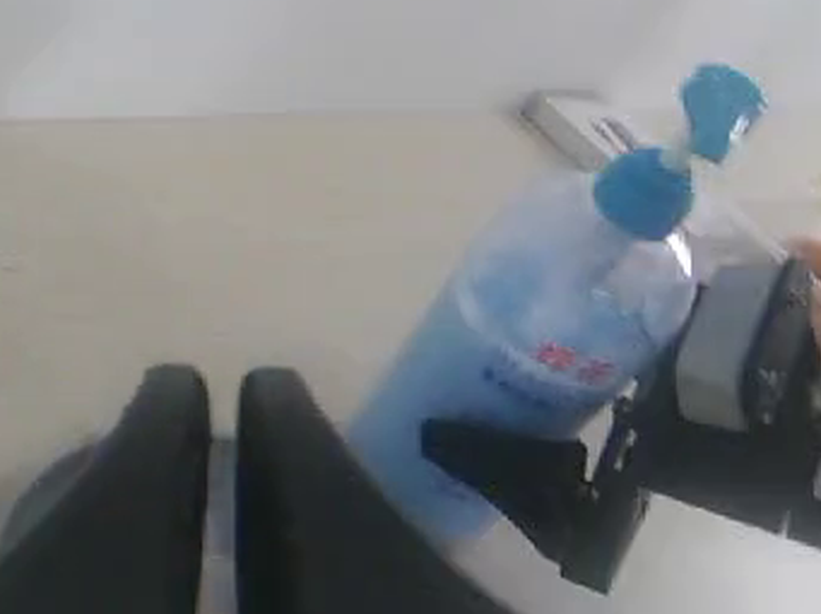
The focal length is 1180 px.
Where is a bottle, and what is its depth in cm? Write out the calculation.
Position in the image: (571, 290)
Opposite edges: (498, 217), (646, 365)
Apparent size = sqrt((646 - 498)^2 + (365 - 217)^2) = 209 px
Real size: about 8.5 cm
Distance from the camera = focal length * real size / apparent size = 1180 * 8.5 / 209 = 48.0 cm
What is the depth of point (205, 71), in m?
0.717
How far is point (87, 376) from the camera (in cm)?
54.8
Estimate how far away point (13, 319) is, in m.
0.561
